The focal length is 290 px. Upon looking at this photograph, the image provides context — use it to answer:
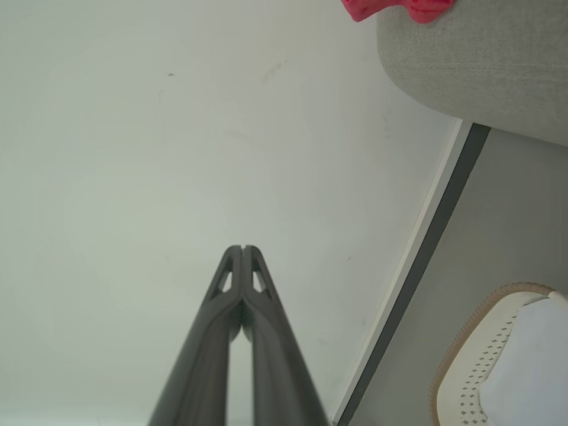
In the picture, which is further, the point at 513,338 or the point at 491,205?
the point at 491,205

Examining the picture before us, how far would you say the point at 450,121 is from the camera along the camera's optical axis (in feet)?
1.944

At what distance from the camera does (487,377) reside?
0.469 metres

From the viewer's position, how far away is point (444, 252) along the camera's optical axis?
691 millimetres

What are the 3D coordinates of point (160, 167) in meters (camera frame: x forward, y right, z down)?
(0.525, -0.237, -0.087)

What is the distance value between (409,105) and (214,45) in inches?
14.15

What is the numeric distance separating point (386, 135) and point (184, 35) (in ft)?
1.293

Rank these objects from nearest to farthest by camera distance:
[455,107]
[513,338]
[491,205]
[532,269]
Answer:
[455,107]
[513,338]
[532,269]
[491,205]

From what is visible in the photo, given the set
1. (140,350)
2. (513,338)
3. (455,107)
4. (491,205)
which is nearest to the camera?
(455,107)

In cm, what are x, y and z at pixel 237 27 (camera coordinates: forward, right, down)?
(46.1, -7.5, -29.1)

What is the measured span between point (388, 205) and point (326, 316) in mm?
328

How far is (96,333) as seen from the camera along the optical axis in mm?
659

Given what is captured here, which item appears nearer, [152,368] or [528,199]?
[528,199]

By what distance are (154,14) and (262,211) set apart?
37.7 cm

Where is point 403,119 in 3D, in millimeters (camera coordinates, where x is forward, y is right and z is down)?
(575, 216, -171)

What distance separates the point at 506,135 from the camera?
1.898 feet

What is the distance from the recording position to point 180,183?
54.4cm

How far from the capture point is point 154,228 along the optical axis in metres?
0.572

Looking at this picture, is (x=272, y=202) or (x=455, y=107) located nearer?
(x=455, y=107)

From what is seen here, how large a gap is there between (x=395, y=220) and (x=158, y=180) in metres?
0.509

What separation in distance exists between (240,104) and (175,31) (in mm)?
147

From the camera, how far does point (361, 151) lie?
0.585 meters

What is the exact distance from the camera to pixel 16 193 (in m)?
0.489
